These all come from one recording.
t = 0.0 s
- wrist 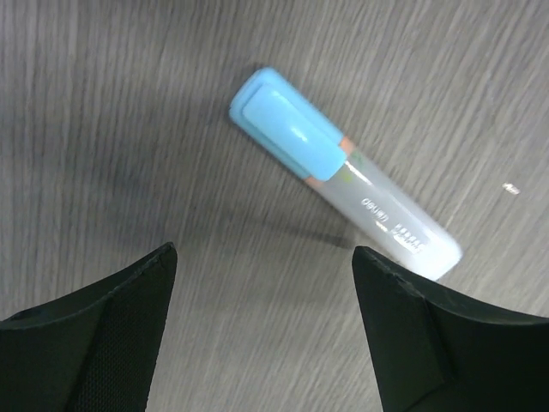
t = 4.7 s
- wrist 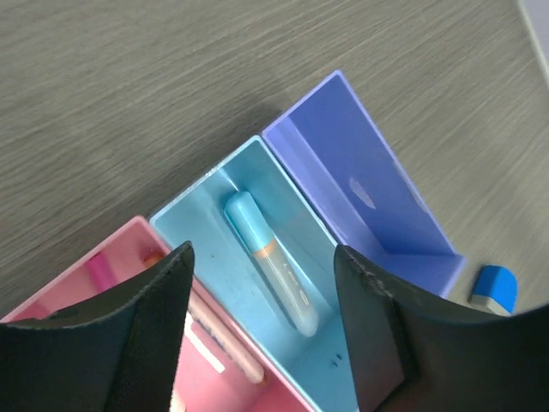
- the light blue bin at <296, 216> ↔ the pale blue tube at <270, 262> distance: 4.8 cm.
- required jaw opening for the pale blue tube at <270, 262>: 2.2 cm.
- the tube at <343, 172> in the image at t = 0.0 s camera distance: 12.9 cm.
